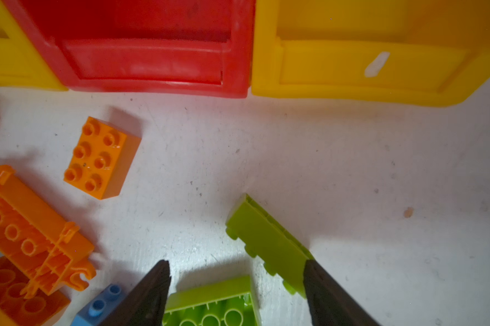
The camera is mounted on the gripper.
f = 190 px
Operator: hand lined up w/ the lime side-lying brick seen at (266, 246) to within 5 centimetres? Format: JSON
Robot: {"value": true}
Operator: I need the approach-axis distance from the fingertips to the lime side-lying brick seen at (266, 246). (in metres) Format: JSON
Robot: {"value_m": 0.019}
